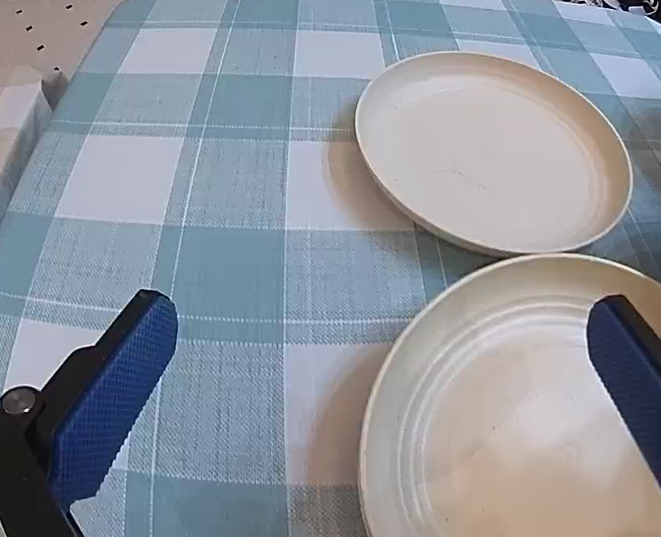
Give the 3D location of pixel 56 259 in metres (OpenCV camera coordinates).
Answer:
(-0.160, 0.004, 0.262)

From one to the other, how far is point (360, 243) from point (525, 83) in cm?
20.3

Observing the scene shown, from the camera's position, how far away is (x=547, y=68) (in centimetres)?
40.3

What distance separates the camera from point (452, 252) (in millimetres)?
287

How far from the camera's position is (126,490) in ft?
0.650

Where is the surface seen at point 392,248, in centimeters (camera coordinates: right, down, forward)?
(3.5, -1.1, 28.6)

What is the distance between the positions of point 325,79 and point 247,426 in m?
0.269

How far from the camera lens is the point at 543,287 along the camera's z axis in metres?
0.240

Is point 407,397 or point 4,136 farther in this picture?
point 4,136

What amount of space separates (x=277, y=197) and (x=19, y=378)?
187mm

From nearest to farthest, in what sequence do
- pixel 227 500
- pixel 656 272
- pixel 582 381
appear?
pixel 227 500
pixel 582 381
pixel 656 272

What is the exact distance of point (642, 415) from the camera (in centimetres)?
7.9

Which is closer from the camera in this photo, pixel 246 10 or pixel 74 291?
pixel 74 291

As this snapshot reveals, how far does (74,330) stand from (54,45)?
121.2cm

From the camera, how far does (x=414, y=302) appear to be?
26.7cm

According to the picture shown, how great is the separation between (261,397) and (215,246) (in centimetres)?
9.3

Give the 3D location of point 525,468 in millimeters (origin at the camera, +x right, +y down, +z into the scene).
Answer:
(85, 98, 208)

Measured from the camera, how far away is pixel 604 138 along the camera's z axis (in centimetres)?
32.8

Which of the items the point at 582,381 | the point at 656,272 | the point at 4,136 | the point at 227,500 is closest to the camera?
the point at 227,500

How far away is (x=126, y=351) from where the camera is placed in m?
0.093

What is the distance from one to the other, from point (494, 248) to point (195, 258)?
0.164m

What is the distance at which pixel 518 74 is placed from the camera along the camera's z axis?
35.9 centimetres

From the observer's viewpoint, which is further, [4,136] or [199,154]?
[4,136]
